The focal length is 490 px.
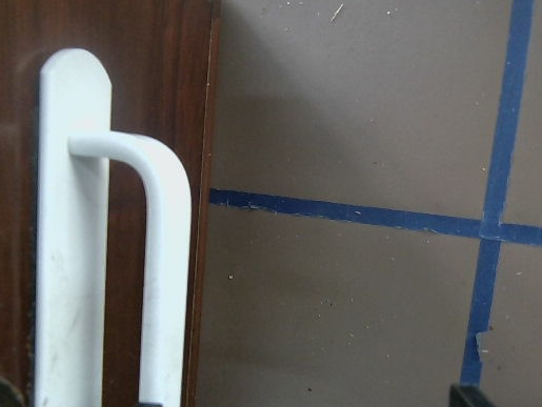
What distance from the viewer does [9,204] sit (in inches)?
4.62

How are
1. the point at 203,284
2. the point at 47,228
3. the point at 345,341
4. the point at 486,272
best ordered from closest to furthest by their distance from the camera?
the point at 47,228 < the point at 486,272 < the point at 345,341 < the point at 203,284

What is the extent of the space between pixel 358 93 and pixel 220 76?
0.082 meters

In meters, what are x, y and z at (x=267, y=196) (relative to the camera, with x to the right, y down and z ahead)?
(-0.002, -0.004, 0.288)

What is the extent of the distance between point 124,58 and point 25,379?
10.8 centimetres

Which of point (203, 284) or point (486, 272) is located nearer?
point (486, 272)

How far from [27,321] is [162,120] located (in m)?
0.115

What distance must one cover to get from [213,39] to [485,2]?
0.144 m

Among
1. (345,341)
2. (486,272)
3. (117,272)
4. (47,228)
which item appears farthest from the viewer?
(345,341)

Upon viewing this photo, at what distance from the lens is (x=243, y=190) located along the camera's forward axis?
11.51 inches

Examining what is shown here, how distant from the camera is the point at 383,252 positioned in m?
0.271

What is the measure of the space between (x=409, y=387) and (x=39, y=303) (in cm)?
21.4

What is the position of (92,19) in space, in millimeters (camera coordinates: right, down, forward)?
(-53, -55, 146)

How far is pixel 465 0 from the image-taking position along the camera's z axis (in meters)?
0.254

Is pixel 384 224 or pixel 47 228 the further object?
pixel 384 224

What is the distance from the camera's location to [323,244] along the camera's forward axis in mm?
280

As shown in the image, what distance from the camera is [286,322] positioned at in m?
0.288

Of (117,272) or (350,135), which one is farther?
(350,135)

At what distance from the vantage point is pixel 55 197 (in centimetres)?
12.7

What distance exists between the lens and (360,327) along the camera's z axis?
0.276 meters

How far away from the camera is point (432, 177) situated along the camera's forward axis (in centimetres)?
26.2

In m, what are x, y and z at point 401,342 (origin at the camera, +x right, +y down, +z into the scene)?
(0.073, 0.077, 0.270)

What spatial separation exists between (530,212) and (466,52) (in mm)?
88
